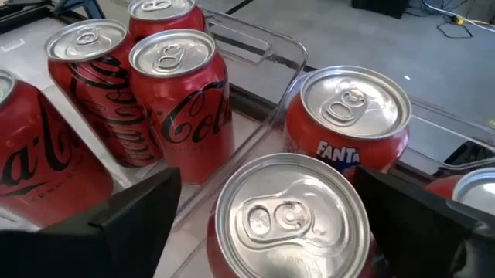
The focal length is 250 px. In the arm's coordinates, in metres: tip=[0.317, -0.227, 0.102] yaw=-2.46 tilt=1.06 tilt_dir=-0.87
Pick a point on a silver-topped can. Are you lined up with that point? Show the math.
Silver-topped can: at (290, 212)
Going straight down, the gripper lands at: (270, 180)
Error right in the picture ≈ 0.007 m
Error up in the picture ≈ -0.015 m
Picture right, in the arm's axes = (cos(yaw), sin(yaw)) = (cos(-2.46), sin(-2.46)) = (-0.777, -0.630)
Picture up, in the arm's axes = (-sin(yaw), cos(yaw)) = (0.630, -0.777)
Move = error right × picture right + error up × picture up = 0.007 × (-0.777, -0.630) + (-0.015) × (0.630, -0.777) = (-0.015, 0.007) m
New position = tip + move = (0.317, -0.227) + (-0.015, 0.007) = (0.302, -0.220) m
Distance to move = √((-0.015)² + 0.007²) = 0.017 m
Lined up (within 0.02 m)? 0.017 < 0.02, so yes
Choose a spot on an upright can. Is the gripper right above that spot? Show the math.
Upright can: at (231, 231)
Going straight down, the gripper lands at: (270, 180)
Error right in the picture ≈ -0.016 m
Error up in the picture ≈ -0.023 m
Picture right, in the arm's axes = (cos(yaw), sin(yaw)) = (cos(-2.46), sin(-2.46)) = (-0.777, -0.630)
Picture up, in the arm's axes = (-sin(yaw), cos(yaw)) = (0.630, -0.777)
Move = error right × picture right + error up × picture up = -0.016 × (-0.777, -0.630) + (-0.023) × (0.630, -0.777) = (-0.002, 0.028) m
New position = tip + move = (0.317, -0.227) + (-0.002, 0.028) = (0.315, -0.199) m
Distance to move = √((-0.002)² + 0.028²) = 0.028 m
Lined up (within 0.02 m)? 0.028 ≥ 0.02, so no
